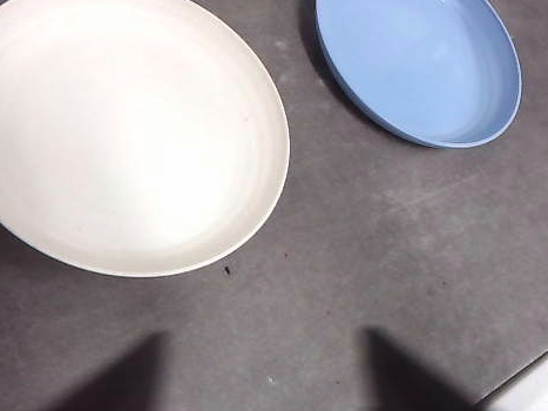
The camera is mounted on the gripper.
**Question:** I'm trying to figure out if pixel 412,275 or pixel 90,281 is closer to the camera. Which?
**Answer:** Pixel 90,281

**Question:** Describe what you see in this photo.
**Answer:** Two round, shallow dishes with raised rims, one off-white and one light blue, sit on a dark grey surface with a few small specks and marks on it. Both dishes look empty and are partly cut off by the edges of the photo. Two blurry dark gripper fingers show at the bottom, and there is a pale edge in the lower right corner.

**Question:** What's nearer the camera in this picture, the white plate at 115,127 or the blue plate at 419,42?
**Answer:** The white plate

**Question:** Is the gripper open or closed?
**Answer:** It is open.

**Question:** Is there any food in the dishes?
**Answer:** No, there is no food visible in the dishes.

